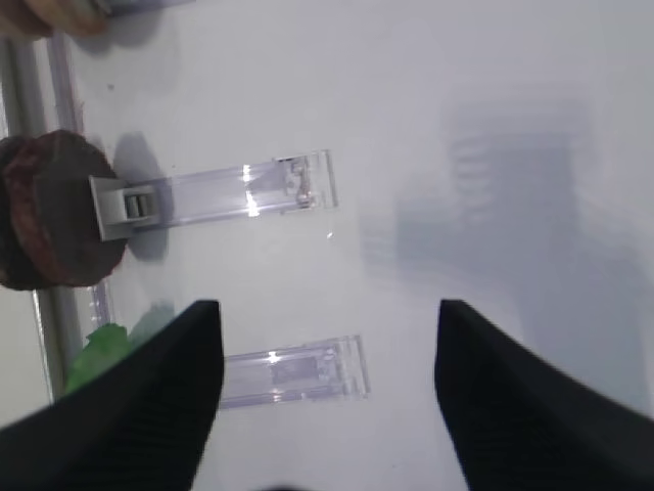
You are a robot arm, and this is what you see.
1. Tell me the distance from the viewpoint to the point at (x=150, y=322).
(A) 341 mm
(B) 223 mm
A
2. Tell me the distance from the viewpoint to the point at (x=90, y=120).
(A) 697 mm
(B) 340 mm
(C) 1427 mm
B
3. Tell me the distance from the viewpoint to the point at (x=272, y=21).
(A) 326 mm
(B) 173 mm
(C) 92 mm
A
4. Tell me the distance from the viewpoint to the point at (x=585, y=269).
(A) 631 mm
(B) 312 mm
B
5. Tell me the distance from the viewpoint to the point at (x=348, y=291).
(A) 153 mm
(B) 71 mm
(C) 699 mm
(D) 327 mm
D
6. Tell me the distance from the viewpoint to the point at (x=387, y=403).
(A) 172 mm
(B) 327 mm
B
